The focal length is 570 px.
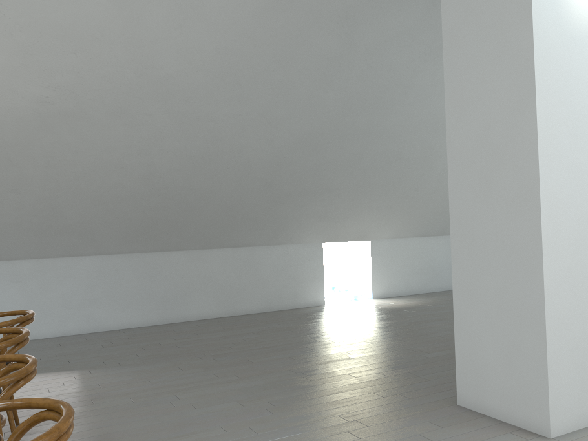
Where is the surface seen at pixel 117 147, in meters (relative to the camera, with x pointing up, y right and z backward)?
(0.71, -1.71, -5.57)

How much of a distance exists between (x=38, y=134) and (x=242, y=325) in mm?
3166

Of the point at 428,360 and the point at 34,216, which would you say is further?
the point at 34,216

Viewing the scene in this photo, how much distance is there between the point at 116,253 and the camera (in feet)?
22.9

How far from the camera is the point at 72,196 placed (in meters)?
5.93

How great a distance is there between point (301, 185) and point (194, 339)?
222cm

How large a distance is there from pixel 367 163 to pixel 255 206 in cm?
149

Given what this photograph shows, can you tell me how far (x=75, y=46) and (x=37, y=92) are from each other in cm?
56

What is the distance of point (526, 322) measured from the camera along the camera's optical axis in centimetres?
318

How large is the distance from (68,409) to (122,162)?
14.7ft

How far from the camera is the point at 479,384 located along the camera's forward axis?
3.52 m

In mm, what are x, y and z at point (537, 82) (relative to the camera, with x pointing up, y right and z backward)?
(752, 1325, -3083)

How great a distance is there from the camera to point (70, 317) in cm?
674

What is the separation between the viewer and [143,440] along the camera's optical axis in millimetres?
3307

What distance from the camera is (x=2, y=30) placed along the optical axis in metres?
4.27

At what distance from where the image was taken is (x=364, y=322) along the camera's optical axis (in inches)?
266

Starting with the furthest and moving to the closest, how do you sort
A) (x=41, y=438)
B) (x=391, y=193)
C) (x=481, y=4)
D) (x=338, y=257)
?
(x=338, y=257) > (x=391, y=193) > (x=481, y=4) > (x=41, y=438)

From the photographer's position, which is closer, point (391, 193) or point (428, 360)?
point (428, 360)

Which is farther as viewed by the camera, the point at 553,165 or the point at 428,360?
the point at 428,360

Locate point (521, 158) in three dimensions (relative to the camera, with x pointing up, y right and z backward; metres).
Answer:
(0.35, 1.27, -3.18)

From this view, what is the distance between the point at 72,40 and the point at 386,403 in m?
3.59

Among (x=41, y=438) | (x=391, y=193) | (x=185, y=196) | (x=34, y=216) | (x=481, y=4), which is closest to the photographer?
(x=41, y=438)

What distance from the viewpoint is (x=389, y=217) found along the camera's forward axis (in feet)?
27.4
